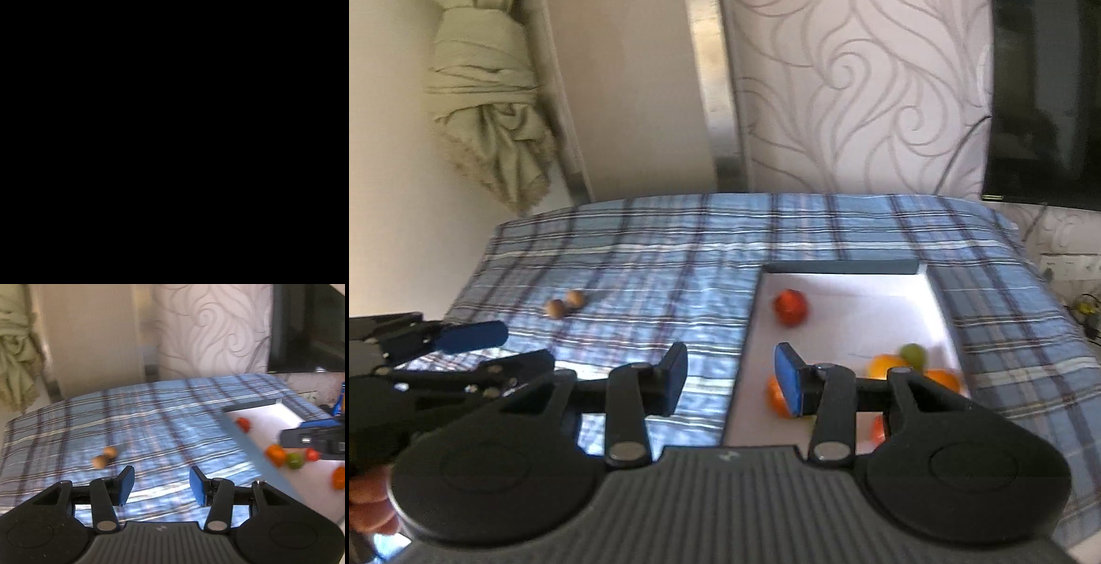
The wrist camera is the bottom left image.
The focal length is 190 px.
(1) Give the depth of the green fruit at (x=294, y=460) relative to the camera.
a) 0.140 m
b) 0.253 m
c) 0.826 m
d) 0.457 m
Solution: b
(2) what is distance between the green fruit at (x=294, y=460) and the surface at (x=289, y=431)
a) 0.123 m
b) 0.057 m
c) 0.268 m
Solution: a
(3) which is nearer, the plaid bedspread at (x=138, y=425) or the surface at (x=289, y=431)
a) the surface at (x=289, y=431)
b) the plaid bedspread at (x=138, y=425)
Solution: a
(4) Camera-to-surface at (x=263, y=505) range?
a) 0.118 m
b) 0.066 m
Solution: b
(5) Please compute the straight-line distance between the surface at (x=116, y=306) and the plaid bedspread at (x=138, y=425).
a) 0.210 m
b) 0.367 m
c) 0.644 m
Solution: b
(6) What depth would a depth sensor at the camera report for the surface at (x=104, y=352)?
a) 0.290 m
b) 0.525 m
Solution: b
